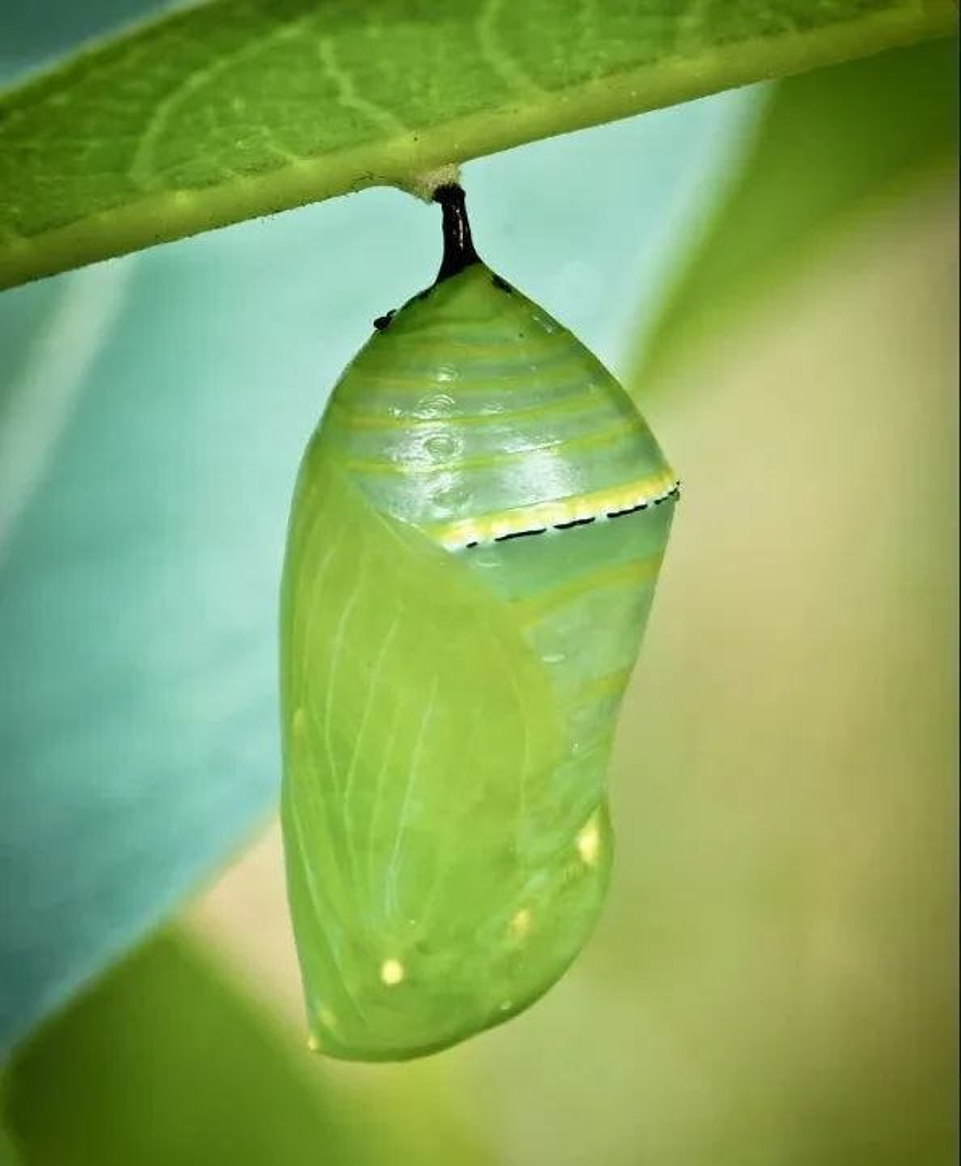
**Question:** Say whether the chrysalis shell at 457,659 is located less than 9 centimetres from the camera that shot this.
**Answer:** yes

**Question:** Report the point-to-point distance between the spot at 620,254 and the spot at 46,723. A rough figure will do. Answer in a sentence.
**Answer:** Measured in 3D, the distance from the spot at 620,254 to the spot at 46,723 is 3 centimetres.

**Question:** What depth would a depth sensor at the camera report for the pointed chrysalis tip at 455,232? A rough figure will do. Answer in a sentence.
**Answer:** The camera sees the pointed chrysalis tip at 455,232 at a depth of 7 centimetres.

